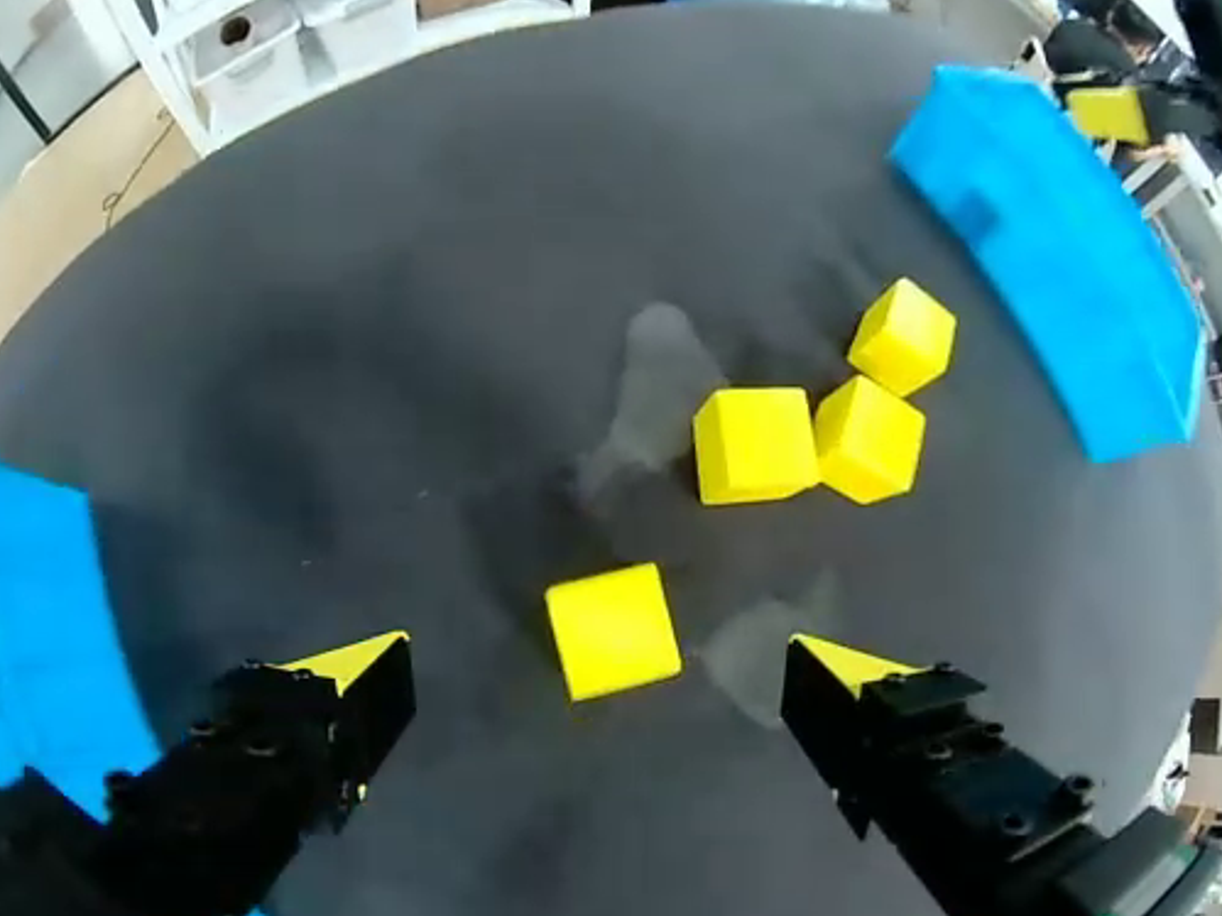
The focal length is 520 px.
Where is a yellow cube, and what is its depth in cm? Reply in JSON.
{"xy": [613, 633], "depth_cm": 12.8}
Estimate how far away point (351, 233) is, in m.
0.186
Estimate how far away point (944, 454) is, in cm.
18.5
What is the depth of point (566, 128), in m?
0.211
